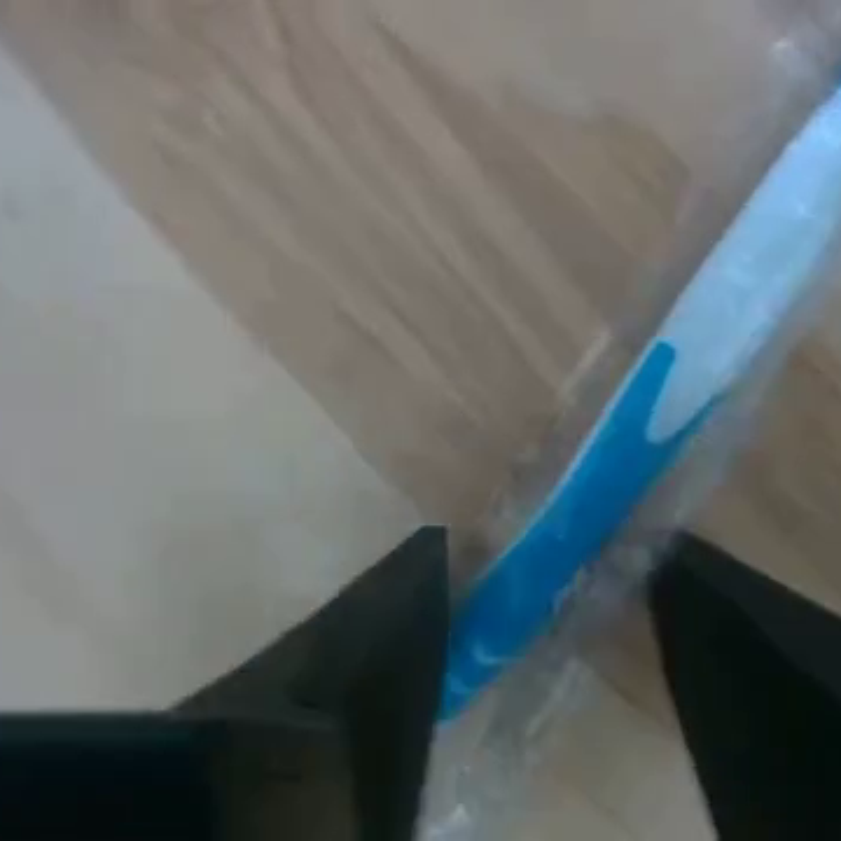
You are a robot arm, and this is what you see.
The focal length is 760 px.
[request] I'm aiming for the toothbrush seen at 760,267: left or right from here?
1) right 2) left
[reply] 1
